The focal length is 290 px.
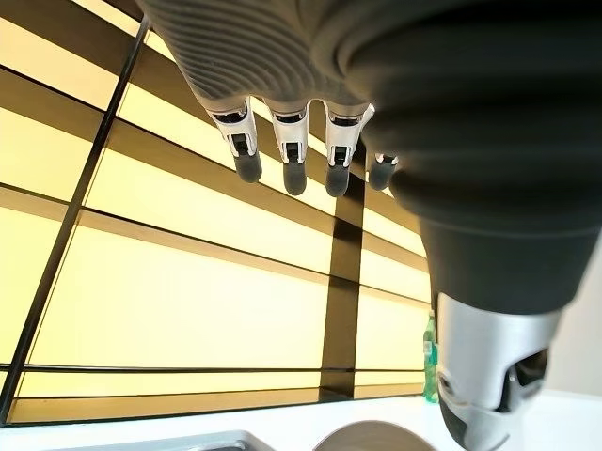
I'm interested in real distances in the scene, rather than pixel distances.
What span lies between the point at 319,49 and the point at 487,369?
90mm

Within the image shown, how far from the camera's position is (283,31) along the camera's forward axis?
65 millimetres

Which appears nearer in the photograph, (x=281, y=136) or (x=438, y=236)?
(x=438, y=236)

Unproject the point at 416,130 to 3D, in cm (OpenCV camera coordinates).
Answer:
(2.1, -2.2, 5.8)

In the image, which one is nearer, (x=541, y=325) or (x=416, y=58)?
(x=416, y=58)

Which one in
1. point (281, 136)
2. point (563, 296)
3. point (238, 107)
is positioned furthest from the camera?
point (281, 136)

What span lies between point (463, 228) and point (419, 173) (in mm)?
15

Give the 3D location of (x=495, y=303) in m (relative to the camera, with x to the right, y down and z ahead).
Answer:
(0.045, 0.015, 0.070)

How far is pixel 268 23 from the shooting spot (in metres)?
0.06

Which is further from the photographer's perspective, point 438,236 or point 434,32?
point 438,236

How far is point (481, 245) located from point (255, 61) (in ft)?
0.23

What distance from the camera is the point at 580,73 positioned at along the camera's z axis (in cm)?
4.4

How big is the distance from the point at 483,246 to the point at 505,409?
54 millimetres

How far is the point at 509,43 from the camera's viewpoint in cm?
4.4

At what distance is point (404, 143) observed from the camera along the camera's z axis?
0.201 feet

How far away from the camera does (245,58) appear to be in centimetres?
7.5

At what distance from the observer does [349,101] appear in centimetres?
9.9

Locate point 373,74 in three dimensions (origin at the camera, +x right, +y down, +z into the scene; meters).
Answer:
(0.013, -0.032, 0.057)

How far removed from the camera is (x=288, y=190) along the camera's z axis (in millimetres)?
208

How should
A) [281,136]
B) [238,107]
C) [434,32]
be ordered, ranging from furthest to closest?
[281,136], [238,107], [434,32]

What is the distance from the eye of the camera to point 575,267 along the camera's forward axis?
0.204ft

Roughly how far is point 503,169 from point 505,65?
1.7 cm

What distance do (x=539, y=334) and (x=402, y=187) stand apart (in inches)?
1.94
